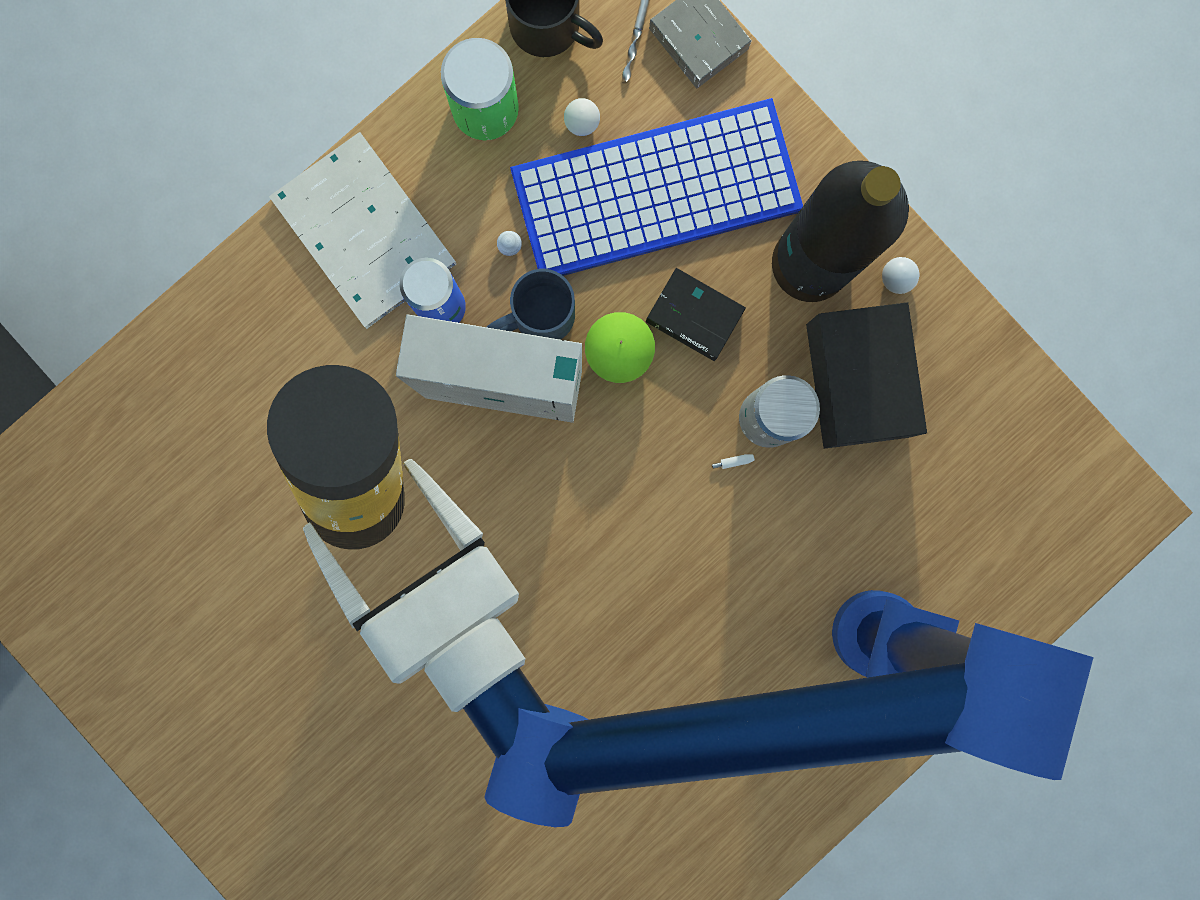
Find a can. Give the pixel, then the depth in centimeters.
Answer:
[779, 411], 116.3 centimeters

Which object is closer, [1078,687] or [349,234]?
[1078,687]

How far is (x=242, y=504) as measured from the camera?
1271 mm

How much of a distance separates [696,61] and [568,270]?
0.269 m

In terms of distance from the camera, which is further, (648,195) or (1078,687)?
(648,195)

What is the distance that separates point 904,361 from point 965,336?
119mm

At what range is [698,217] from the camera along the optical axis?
127.9 centimetres

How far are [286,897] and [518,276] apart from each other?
0.716 m

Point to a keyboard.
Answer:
(657,189)

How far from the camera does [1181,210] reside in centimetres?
224.6

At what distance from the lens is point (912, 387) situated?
121.7 cm

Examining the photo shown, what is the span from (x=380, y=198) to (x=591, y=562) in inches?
18.15

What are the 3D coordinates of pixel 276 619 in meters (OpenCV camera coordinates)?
(-0.351, 0.184, 1.265)

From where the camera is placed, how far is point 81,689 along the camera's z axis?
4.126 feet

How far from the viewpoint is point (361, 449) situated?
802 millimetres

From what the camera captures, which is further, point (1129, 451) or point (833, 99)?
point (833, 99)

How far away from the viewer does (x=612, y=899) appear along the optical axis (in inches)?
49.34

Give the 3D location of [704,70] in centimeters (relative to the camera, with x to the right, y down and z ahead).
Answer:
(11.5, -41.6, 127.9)

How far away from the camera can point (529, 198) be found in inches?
50.29
